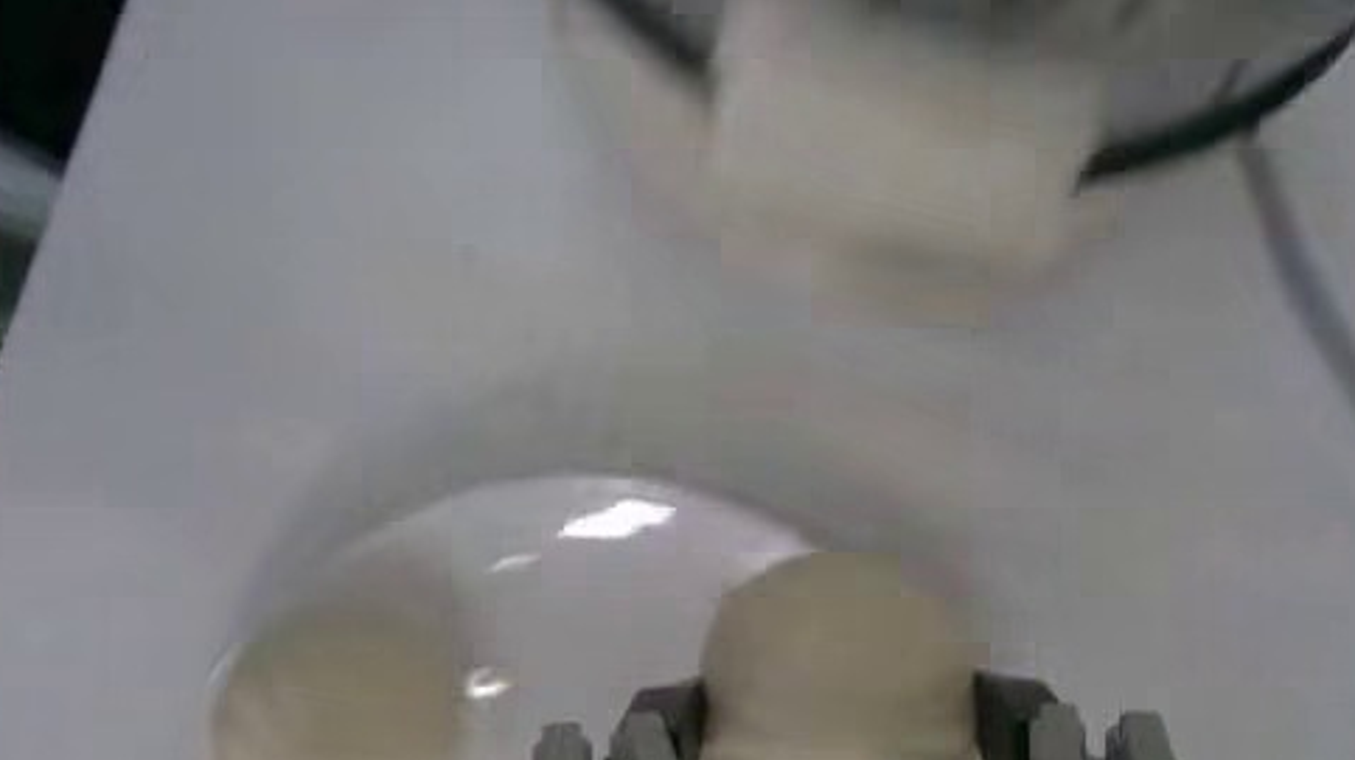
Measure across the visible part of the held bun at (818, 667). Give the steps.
Real size ≈ 6.8 cm
Edges: (703, 670), (972, 664)
Size in the image = sqrt((972 - 703)^2 + (670 - 664)^2) = 269 px
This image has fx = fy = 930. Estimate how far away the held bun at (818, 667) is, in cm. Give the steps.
Depth = focal length * real size / size in the image = 930 * 6.8 / 269 = 23.5 cm
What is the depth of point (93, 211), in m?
0.354
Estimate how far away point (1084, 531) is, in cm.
39.3
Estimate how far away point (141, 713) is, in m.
0.344
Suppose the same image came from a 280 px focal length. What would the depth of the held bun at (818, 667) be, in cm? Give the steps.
Depth = focal length * real size / size in the image = 280 * 6.8 / 269 = 7.1 cm
